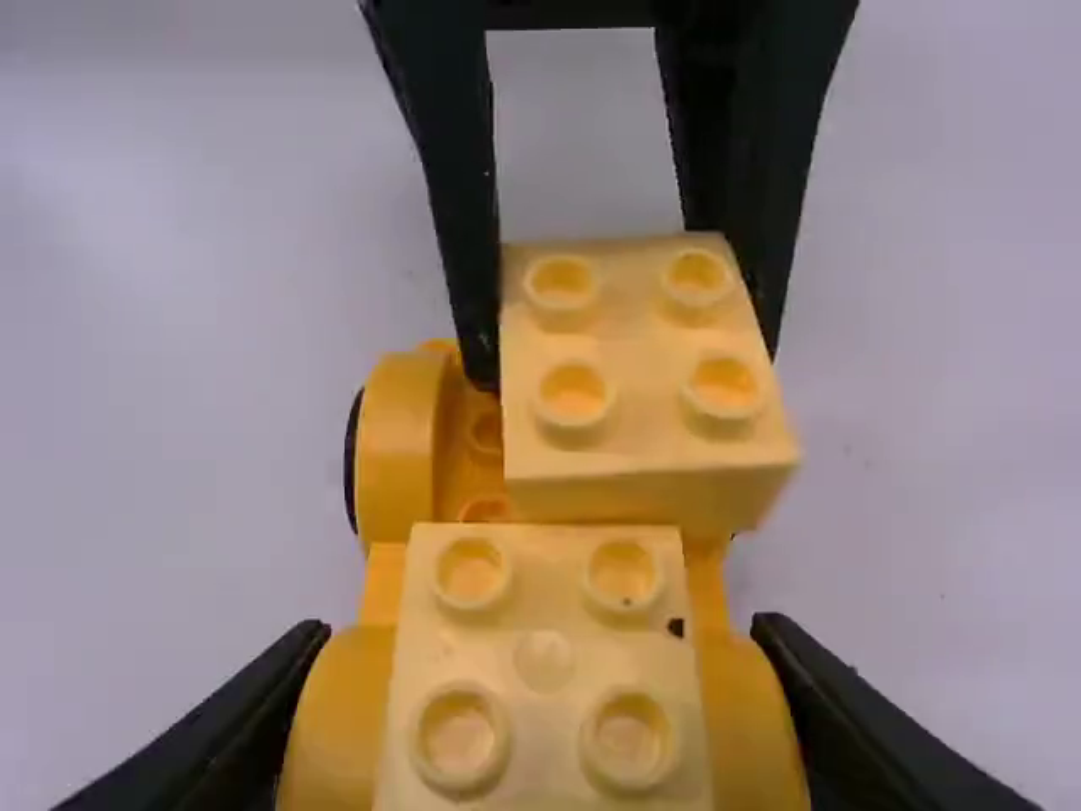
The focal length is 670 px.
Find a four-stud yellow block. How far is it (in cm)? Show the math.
Location: (639, 364)
Edges: (504, 392), (777, 381)
Size in the image = √((777 - 504)² + (392 - 381)²) = 273 px
Actual size ≈ 3.3 cm
Depth = focal length × actual size / size in the image = 670 × 3.3 / 273 = 8.1 cm
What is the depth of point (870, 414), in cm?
13.9
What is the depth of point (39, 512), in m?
0.123
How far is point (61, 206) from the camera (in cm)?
17.7
